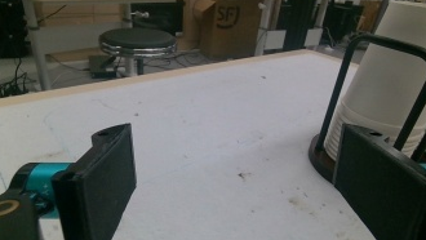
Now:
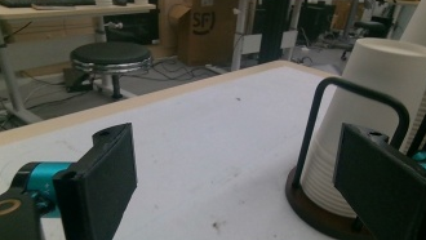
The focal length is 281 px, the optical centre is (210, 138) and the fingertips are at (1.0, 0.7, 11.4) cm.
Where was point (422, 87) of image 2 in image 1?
out of view
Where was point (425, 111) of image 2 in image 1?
out of view
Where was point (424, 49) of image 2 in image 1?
out of view
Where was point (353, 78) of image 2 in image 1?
[385, 34]
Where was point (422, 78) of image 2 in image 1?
out of view
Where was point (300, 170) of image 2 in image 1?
[323, 136]
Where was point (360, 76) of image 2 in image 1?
[393, 33]
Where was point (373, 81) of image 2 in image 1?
[404, 37]
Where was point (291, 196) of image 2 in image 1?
[314, 157]
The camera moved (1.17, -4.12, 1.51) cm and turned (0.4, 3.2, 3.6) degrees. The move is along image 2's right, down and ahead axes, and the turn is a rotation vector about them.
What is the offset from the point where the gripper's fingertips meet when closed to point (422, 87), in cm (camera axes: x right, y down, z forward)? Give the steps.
In image 1: out of view, so can't triangulate
Depth by eye ~ 20.0 cm
Right of the camera ~ 15.3 cm
Down from the camera ~ -3.7 cm
Offset = (right, down, depth) - fingertips = (15.3, -3.7, 20.0) - (1.0, 0.7, 11.4) = (14.3, -4.4, 8.6) cm
Between the fingers? no
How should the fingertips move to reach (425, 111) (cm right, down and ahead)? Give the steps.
In image 1: out of view, so can't triangulate
Depth by eye ~ 23.8 cm
Right of the camera ~ 18.4 cm
Down from the camera ~ -2.3 cm
Offset = (right, down, depth) - fingertips = (18.4, -2.3, 23.8) - (1.0, 0.7, 11.4) = (17.4, -3.0, 12.4) cm
Between the fingers? no
